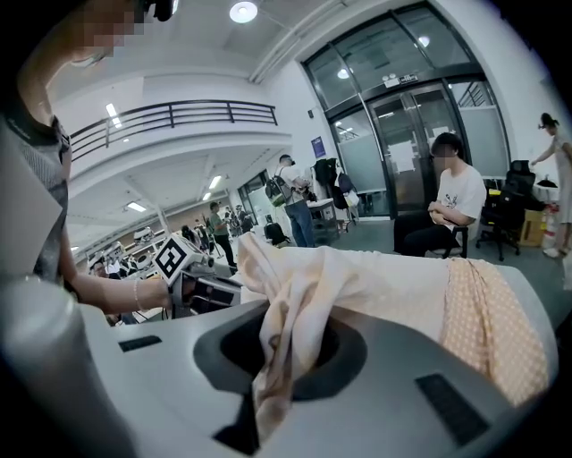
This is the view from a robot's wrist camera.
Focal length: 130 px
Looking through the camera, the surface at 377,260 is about 0.44 m away.
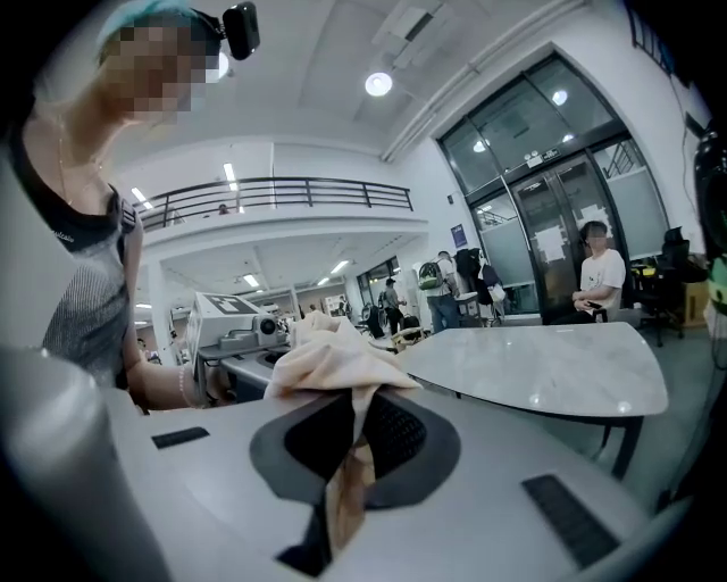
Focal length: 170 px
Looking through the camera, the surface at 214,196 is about 2.17 m away.
